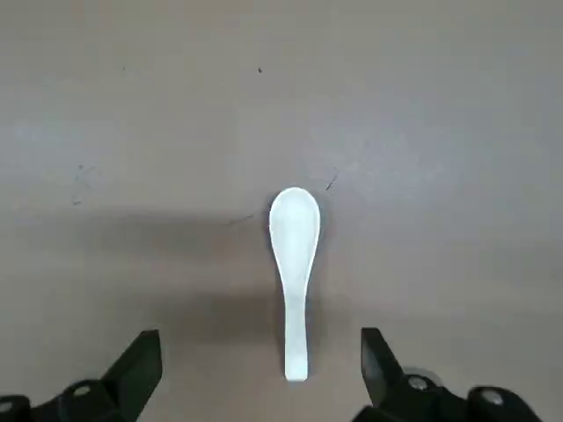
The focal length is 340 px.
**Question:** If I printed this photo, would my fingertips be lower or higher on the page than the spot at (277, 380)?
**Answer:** Higher

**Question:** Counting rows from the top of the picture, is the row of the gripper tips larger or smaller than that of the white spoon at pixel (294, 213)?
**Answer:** Larger

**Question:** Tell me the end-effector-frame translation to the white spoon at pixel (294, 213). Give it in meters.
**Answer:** Right: 0.016 m, up: 0.045 m and forward: 0.085 m

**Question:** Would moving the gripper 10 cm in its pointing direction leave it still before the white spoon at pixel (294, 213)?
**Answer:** No

